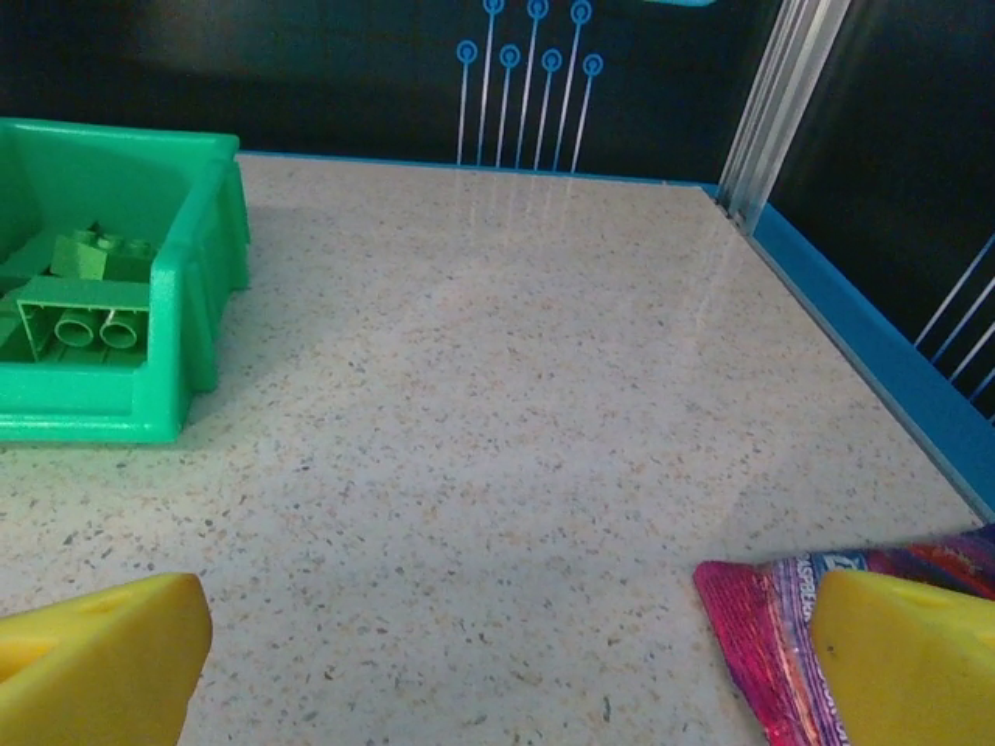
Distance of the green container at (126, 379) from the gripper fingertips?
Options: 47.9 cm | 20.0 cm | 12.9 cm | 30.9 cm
20.0 cm

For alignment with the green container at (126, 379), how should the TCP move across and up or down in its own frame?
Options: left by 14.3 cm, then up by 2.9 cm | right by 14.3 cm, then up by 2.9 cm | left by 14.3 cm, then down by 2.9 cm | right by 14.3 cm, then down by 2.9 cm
left by 14.3 cm, then down by 2.9 cm

